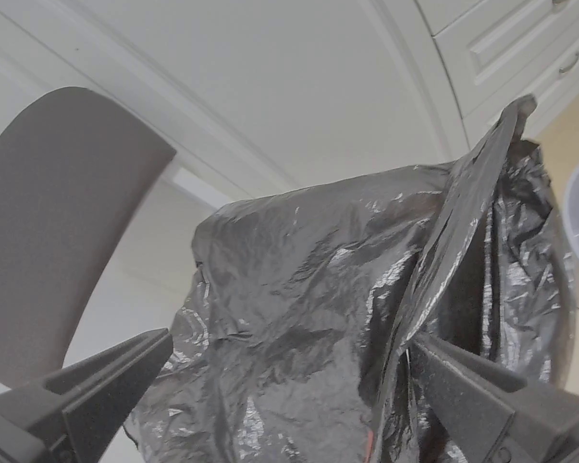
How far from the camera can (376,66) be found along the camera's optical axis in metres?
0.310

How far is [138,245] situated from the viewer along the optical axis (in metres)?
0.469

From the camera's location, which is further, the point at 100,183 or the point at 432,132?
the point at 432,132

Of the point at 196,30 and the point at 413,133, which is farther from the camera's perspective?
the point at 413,133

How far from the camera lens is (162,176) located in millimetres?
322

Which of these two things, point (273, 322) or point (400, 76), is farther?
point (400, 76)

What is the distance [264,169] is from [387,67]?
253mm

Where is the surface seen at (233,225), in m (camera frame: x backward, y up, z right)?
(-0.274, 0.007, -0.063)

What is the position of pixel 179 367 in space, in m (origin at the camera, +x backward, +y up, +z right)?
(-0.275, -0.171, -0.135)

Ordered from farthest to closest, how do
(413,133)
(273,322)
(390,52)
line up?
1. (413,133)
2. (390,52)
3. (273,322)

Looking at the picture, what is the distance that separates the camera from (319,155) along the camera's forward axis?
0.405 metres

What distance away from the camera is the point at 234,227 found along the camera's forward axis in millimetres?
271

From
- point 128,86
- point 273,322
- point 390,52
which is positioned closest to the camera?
point 273,322

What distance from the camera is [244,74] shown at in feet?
0.948

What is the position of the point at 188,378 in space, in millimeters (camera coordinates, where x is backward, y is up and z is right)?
(-263, -178, -119)

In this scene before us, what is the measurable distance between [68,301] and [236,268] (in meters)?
0.201

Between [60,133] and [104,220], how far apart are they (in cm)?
11.8

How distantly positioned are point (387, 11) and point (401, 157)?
0.849 ft

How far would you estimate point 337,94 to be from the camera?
0.334m

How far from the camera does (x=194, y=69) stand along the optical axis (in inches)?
10.62

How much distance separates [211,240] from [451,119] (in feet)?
1.549

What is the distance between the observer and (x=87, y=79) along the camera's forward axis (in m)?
0.236

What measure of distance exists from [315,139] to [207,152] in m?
0.171
